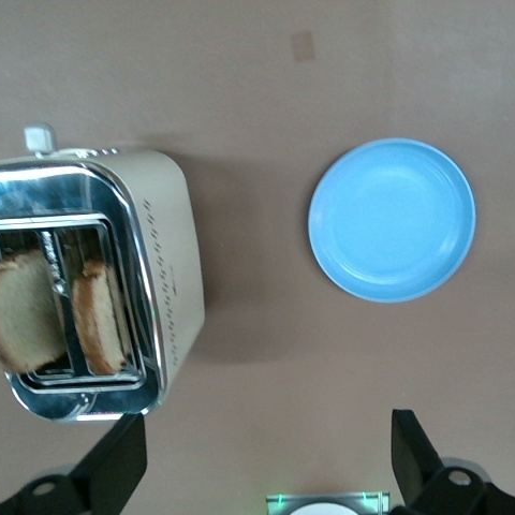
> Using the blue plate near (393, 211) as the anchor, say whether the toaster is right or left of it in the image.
left
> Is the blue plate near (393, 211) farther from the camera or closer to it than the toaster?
farther
